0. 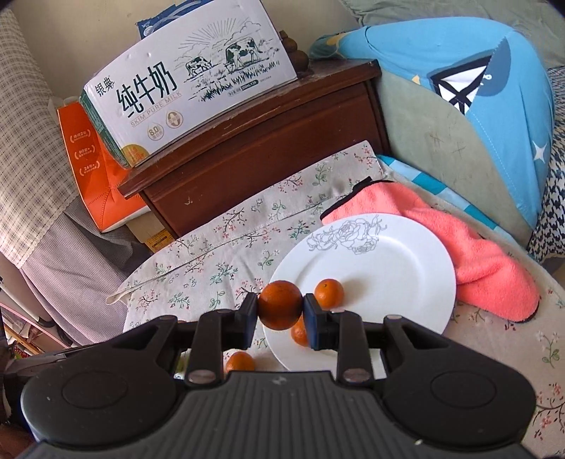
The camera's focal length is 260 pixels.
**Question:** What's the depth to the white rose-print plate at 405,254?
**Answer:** 25.5 centimeters

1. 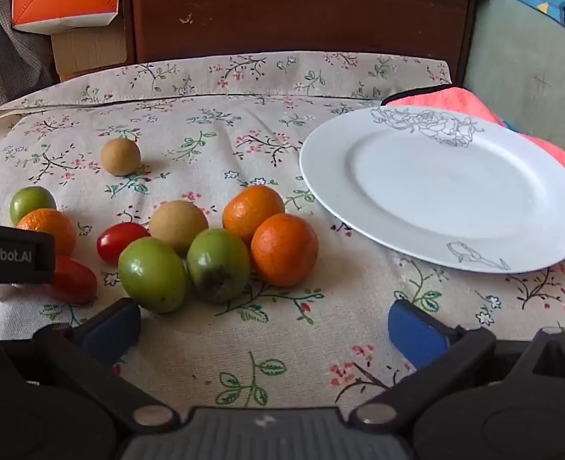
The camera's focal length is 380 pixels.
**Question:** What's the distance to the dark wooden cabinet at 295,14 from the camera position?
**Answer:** 38.7 centimeters

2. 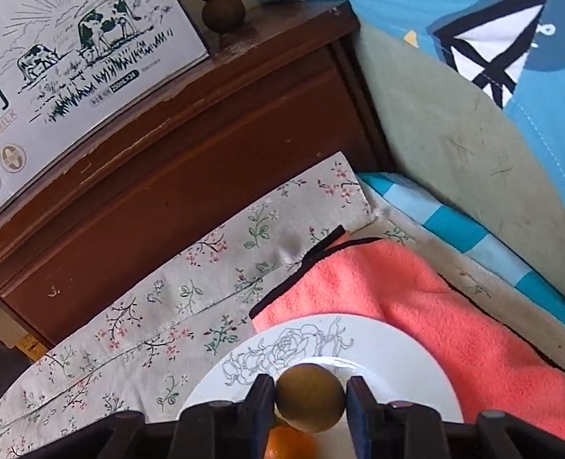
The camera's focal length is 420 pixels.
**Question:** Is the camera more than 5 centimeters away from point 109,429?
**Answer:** yes

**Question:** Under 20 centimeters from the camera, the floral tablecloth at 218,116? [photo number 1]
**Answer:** no

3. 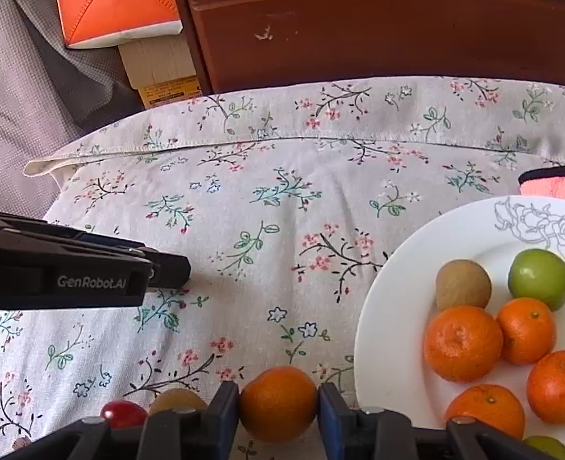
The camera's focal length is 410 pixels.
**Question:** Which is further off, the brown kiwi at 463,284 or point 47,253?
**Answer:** the brown kiwi at 463,284

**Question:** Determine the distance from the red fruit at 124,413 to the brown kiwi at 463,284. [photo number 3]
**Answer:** 16.2 centimeters

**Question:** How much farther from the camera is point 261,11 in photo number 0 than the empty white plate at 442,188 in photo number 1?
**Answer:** 8.7 centimeters

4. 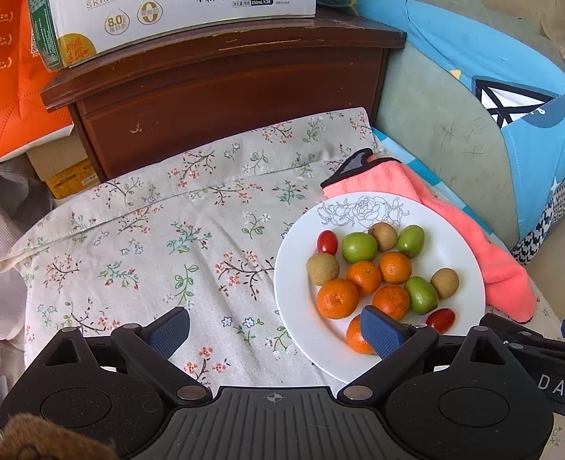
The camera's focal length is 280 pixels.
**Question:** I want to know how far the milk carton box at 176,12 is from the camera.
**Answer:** 24.9 centimeters

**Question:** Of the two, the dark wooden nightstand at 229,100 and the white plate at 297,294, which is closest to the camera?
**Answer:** the white plate

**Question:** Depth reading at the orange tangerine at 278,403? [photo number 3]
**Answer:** 12.0 centimeters

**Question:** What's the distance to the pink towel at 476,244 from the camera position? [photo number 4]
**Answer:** 25.8 centimeters

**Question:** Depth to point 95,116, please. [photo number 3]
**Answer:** 52.8 centimeters

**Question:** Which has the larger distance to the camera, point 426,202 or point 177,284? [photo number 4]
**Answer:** point 426,202

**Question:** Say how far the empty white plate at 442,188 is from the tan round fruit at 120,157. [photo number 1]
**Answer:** 21.2 centimeters

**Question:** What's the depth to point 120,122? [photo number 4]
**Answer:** 28.3 centimeters

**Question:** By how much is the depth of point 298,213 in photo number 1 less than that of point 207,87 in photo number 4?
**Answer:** 8.8 centimeters

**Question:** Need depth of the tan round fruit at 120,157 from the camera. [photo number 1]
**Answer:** 23.0 centimeters

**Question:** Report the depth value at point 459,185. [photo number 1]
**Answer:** 23.4 centimeters

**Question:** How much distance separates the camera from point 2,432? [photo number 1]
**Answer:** 4.0 centimeters

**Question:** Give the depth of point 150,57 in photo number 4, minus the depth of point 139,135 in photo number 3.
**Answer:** -13.9 centimeters

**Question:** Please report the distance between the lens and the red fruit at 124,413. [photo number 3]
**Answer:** 16.3 centimeters

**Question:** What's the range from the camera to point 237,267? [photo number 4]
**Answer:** 26.3 centimeters

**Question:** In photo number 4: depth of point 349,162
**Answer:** 35.1 centimeters

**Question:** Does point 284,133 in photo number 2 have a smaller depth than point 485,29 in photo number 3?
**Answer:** no

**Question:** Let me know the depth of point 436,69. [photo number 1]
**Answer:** 43.4 centimeters

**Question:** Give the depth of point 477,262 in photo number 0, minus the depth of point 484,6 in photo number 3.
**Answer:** -8.3 centimeters

